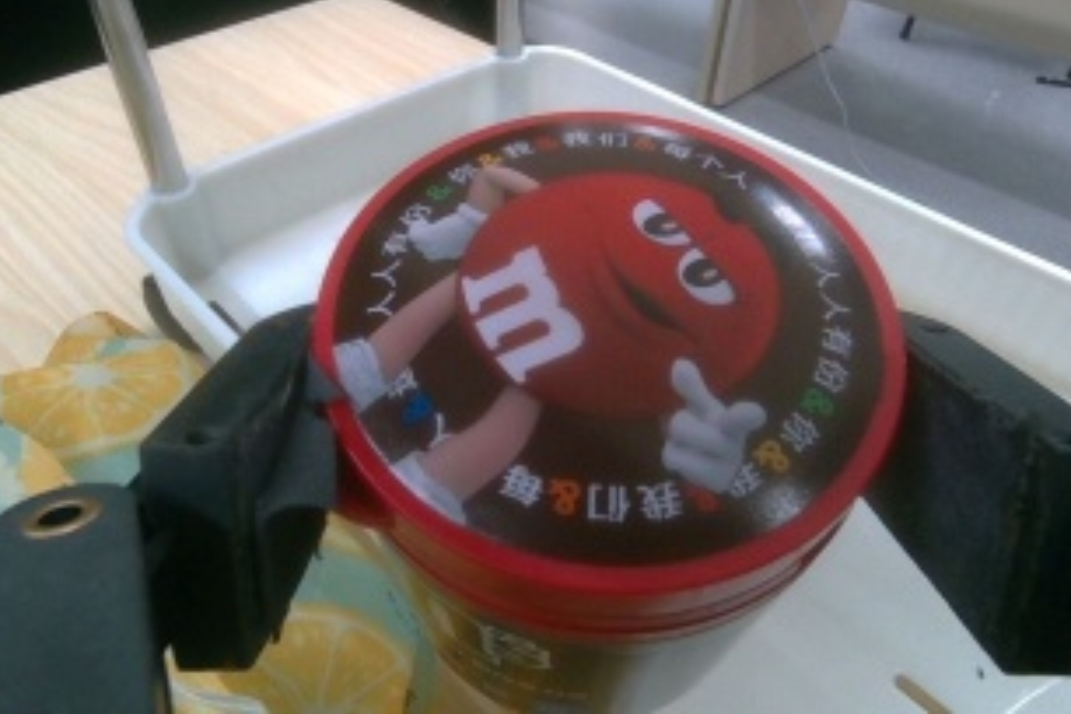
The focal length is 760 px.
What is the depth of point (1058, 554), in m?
0.069
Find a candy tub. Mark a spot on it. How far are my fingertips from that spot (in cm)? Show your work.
Where the fingertips would meet: at (580, 338), depth ≈ 11.2 cm
Candy tub: at (600, 397), depth ≈ 7.8 cm
Forward = object depth - fingertip depth = 7.8 - 11.2 = -3.4 cm
Right of the fingertips ≈ -0.1 cm
Down from the fingertips ≈ 0.4 cm
Straight-line distance = √(forward² + right² + down²) = √((-3.4)² + (-0.1)² + 0.4²) = 3.4 cm
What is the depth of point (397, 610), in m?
0.174
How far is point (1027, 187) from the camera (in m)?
1.459
